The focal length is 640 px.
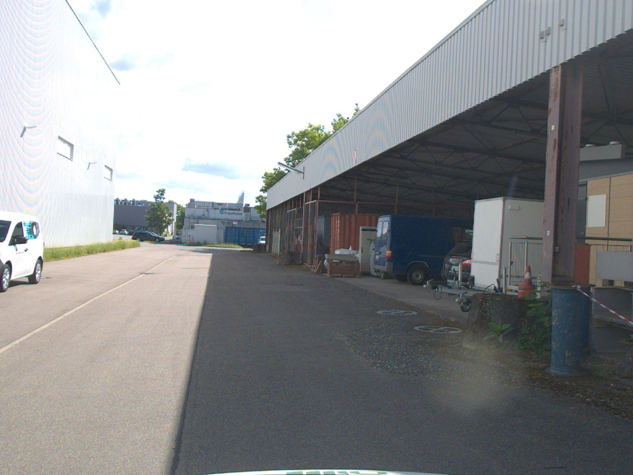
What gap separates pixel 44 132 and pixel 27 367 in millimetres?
30438

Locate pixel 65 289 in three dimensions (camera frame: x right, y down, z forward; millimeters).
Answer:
(-6550, 1306, 16521)

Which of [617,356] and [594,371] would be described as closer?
[594,371]

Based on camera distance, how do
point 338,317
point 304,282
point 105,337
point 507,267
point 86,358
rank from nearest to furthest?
point 86,358, point 105,337, point 507,267, point 338,317, point 304,282

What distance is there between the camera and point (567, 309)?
7.42 meters

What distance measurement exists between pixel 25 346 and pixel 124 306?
4802mm

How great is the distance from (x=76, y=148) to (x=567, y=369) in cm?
4055

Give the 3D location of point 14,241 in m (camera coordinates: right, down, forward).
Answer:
(-7.25, 0.08, 15.17)

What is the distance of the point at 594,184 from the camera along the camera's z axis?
38.4 ft

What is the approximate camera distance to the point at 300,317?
479 inches

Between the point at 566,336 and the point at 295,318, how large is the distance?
5.66 metres

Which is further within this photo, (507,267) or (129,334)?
(507,267)

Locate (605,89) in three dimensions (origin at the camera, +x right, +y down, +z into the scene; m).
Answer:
(6.85, -3.35, 15.27)

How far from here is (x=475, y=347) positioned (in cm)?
881

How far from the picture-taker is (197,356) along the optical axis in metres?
8.07

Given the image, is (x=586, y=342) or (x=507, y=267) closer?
(x=586, y=342)

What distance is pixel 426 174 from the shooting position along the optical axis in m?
32.5

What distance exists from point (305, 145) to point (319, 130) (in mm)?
2890

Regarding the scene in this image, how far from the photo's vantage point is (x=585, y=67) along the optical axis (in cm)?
914

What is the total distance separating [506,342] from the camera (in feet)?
28.3

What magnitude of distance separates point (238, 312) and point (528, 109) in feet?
34.6

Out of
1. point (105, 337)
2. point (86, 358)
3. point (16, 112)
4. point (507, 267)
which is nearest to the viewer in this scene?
point (86, 358)

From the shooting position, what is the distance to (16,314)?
11.6m
